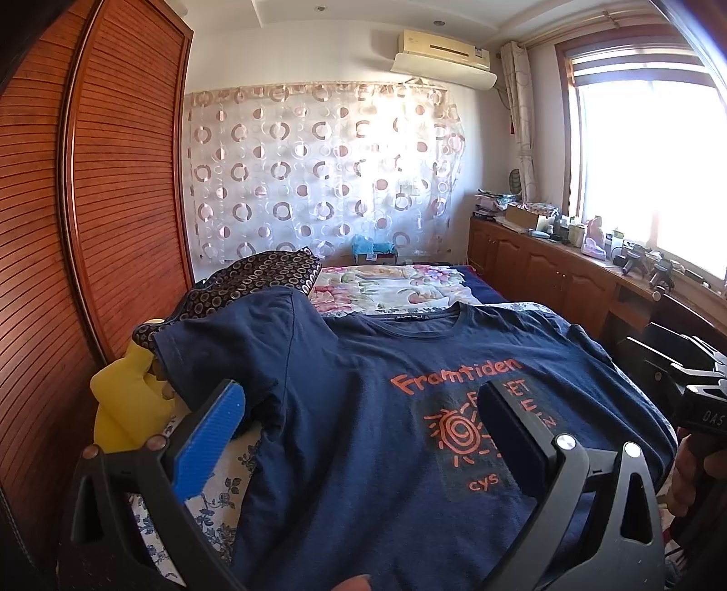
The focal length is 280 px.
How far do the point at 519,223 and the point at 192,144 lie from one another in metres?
2.48

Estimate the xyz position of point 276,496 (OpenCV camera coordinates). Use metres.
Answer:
(-0.071, 0.162, 0.184)

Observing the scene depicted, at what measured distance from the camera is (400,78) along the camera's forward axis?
1654 millimetres

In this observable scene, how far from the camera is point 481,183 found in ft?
6.89

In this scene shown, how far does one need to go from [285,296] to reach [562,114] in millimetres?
2257

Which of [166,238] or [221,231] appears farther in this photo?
[221,231]

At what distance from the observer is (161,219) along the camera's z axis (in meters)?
0.90

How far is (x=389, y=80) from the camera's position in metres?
1.66

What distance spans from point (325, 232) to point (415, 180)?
81.6cm

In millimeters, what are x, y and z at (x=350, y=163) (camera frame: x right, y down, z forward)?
(-82, -1026, 1902)

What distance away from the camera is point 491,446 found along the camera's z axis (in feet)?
0.78

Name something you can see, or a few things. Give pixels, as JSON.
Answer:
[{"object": "wardrobe", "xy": [114, 181]}]

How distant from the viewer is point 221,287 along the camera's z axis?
1.272ft

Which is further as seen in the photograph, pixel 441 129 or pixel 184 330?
pixel 441 129

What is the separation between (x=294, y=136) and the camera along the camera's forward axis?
1.75m

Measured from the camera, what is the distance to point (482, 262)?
2.14 meters

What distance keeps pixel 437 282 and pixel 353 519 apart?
4.305 feet
